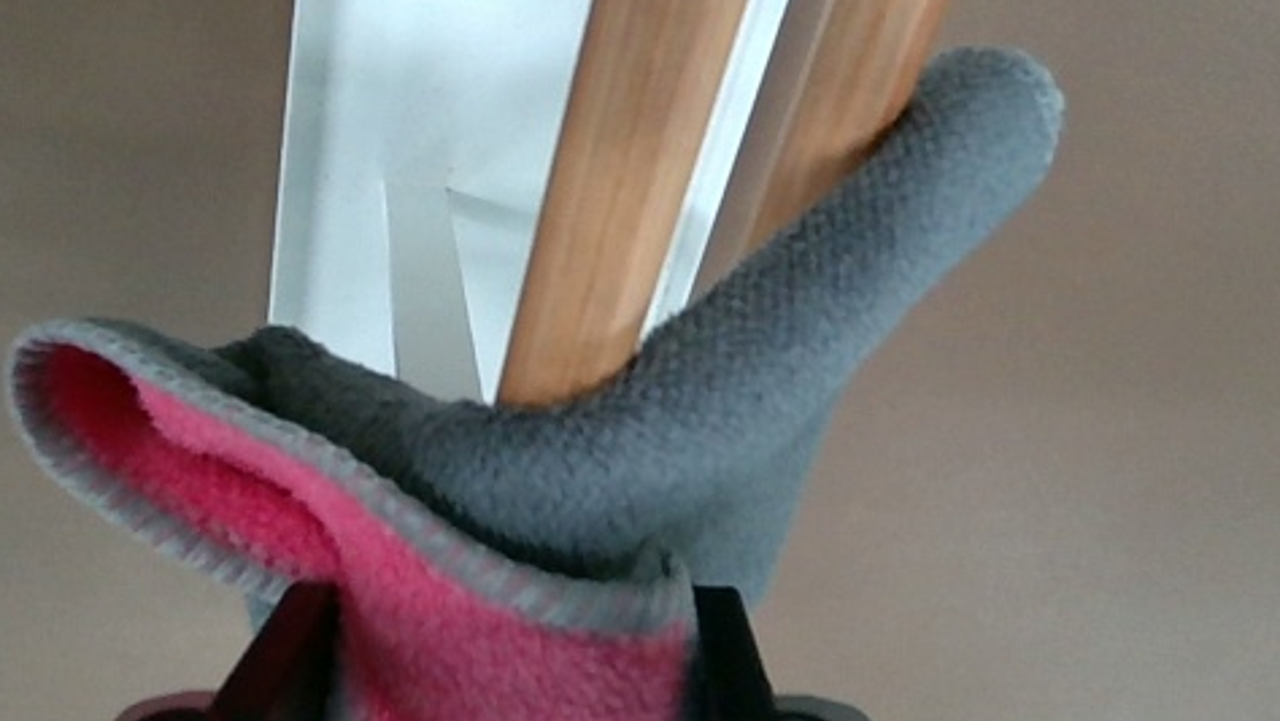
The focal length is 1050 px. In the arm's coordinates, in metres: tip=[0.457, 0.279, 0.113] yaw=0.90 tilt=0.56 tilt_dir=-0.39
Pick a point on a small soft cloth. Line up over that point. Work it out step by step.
Small soft cloth: pixel (514, 554)
Spot straight below the gripper: (455, 235)
Gap right in the picture ≈ -0.001 m
Gap up in the picture ≈ 0.049 m (as if seen from straight overhead; perspective puts the point's pixel below the landing spot)
Picture right, in the arm's axes = (cos(yaw), sin(yaw)) = (cos(0.90), sin(0.90)) = (0.622, 0.783)
Picture up, in the arm's axes = (-sin(yaw), cos(yaw)) = (-0.783, 0.622)
Move = gap right × picture right + gap up × picture up = -0.001 × (0.622, 0.783) + 0.049 × (-0.783, 0.622) = (-0.039, 0.030) m
New position = tip + move = (0.457, 0.279) + (-0.039, 0.030) = (0.418, 0.309) m
Length of the move = √((-0.039)² + 0.030²) = 0.049 m
Lined up to begin with (within 0.02 m)? 0.049 ≥ 0.02, so no
